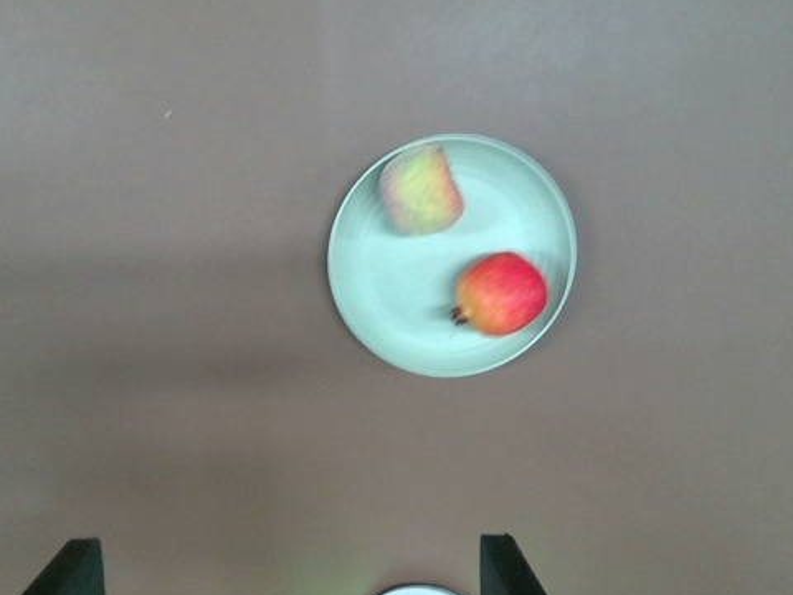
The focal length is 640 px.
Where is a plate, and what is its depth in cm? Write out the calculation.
Position in the image: (390, 278)
Endpoints: (327, 255), (575, 255)
Size in pixels = 575 - 327 = 248 px
Physical size ≈ 22.7 cm
Depth = focal length * physical size / size in pixels = 640 * 22.7 / 248 = 58.6 cm
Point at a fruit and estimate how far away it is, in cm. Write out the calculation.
Position in the image: (501, 295)
Endpoints: (458, 279), (543, 307)
Size in pixels = sqrt((543 - 458)^2 + (307 - 279)^2) = 89 px
Physical size ≈ 7.6 cm
Depth = focal length * physical size / size in pixels = 640 * 7.6 / 89 = 54.7 cm
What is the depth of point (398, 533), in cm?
70.0
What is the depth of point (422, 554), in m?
0.705
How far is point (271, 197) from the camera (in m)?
0.613
